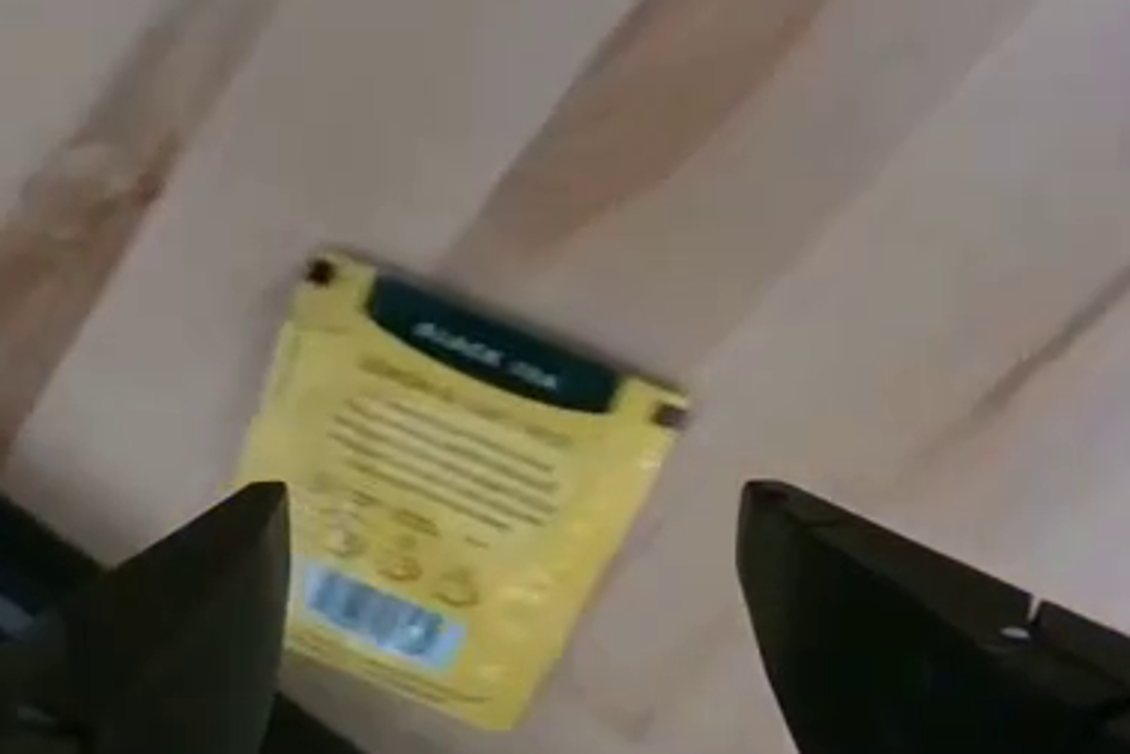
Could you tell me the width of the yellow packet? About 0.064 m.
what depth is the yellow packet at About 0.161 m.
